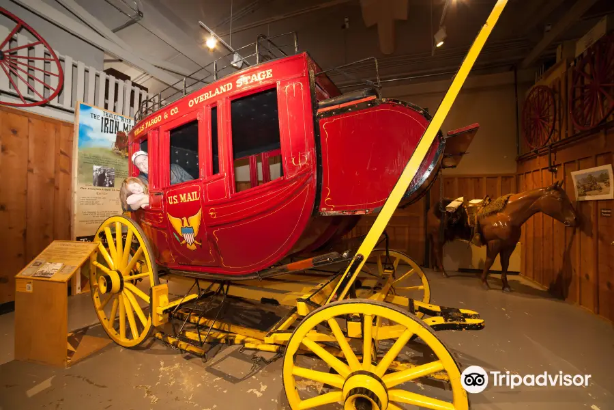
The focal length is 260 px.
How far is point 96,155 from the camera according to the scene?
3801 mm

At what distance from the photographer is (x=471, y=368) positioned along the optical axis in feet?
4.01

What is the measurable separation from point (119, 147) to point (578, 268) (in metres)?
6.54

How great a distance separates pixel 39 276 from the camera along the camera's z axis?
78.7 inches

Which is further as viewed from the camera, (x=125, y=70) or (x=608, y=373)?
(x=125, y=70)

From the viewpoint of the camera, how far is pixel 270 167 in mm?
3064

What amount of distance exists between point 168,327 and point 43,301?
1037 millimetres

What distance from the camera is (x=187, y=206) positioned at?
81.7 inches

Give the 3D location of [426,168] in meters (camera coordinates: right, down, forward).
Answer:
(0.68, -0.21, 1.46)

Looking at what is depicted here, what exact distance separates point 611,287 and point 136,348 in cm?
466

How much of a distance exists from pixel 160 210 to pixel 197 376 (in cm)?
135

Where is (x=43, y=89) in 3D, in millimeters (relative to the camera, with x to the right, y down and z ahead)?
(-3382, -1483, 3305)

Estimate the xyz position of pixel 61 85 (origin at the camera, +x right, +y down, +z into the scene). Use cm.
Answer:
(-325, -158, 341)

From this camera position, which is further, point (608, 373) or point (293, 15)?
point (293, 15)

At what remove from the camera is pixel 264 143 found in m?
3.21

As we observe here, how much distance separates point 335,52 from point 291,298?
4.24m

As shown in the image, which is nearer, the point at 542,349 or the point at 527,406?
the point at 527,406

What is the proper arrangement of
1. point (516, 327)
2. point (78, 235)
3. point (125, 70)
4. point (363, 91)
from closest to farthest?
point (363, 91) < point (516, 327) < point (78, 235) < point (125, 70)

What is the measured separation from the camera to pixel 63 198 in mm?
3547

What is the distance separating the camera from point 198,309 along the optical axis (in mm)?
2857

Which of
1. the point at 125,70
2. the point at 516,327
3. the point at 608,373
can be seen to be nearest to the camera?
the point at 608,373

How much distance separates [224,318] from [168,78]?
4.35 meters

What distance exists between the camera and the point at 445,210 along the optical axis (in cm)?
413
